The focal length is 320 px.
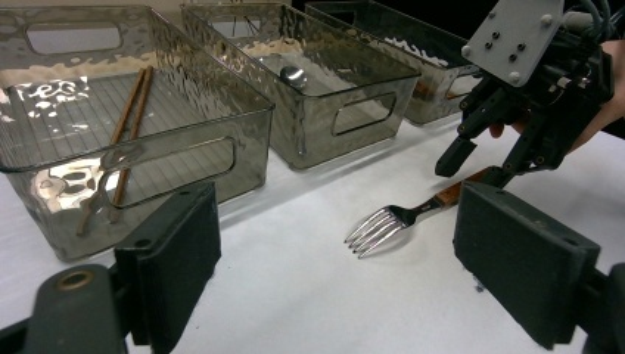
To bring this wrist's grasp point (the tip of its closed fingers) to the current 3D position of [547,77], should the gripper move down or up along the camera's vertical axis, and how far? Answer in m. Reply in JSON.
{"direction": "up", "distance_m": 0.076}

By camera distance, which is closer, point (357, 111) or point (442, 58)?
point (357, 111)

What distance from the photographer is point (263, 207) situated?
25.8cm

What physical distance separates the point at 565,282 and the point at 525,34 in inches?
7.91

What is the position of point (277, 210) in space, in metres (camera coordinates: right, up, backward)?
(-0.028, -0.026, -0.258)

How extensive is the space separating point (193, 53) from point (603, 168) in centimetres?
49.5

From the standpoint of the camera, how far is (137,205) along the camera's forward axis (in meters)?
0.20

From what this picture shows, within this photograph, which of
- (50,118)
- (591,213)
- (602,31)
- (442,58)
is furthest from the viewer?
(442,58)

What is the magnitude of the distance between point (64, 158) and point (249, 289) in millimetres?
124

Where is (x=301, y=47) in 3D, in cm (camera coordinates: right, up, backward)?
(-1.6, 18.8, -46.5)

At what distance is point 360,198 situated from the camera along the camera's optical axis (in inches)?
11.17

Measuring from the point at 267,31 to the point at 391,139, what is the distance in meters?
0.27

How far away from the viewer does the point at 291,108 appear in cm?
26.4

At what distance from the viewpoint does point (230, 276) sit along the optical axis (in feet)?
0.68

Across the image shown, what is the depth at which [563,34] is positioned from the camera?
203mm

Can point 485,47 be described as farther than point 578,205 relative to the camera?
No

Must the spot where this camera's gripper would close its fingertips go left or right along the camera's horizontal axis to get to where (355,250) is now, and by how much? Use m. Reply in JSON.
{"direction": "right", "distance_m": 0.023}

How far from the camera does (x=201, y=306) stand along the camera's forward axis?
0.620ft

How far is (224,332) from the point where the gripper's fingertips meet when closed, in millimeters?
119

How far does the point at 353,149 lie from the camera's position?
330 mm

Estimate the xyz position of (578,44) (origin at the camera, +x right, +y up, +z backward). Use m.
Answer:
(0.169, 0.084, -0.201)

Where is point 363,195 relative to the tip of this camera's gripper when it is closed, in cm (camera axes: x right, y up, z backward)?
(3.6, -0.9, -17.3)

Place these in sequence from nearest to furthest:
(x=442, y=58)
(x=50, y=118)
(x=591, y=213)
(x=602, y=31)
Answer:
1. (x=602, y=31)
2. (x=50, y=118)
3. (x=591, y=213)
4. (x=442, y=58)

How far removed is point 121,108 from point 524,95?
1.202ft

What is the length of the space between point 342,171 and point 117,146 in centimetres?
19.3

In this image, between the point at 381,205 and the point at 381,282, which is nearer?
the point at 381,282

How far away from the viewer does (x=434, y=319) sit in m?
0.20
